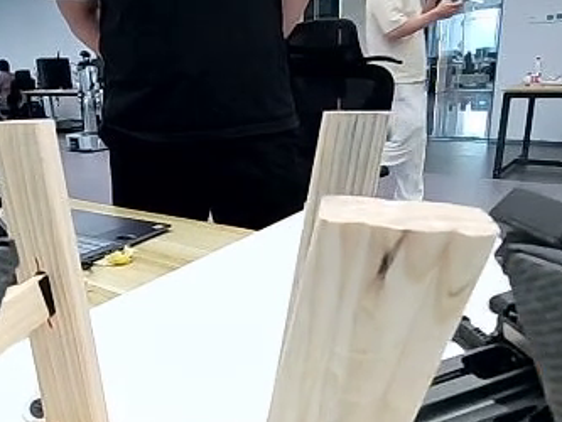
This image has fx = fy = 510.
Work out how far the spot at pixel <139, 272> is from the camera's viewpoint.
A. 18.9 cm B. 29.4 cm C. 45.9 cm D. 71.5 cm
D. 71.5 cm
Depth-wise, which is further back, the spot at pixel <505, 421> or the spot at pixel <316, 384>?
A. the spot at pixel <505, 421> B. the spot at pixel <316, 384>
A. the spot at pixel <505, 421>
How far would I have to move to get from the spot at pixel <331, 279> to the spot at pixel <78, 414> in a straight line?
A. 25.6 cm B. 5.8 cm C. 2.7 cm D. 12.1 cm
A. 25.6 cm
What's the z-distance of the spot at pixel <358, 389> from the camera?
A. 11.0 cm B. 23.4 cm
A. 11.0 cm
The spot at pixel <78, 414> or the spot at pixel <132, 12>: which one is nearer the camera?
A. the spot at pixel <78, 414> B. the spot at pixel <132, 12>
A. the spot at pixel <78, 414>
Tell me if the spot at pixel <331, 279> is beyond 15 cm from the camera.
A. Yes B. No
B. No
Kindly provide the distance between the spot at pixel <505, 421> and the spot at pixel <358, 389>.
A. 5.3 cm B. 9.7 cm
B. 9.7 cm
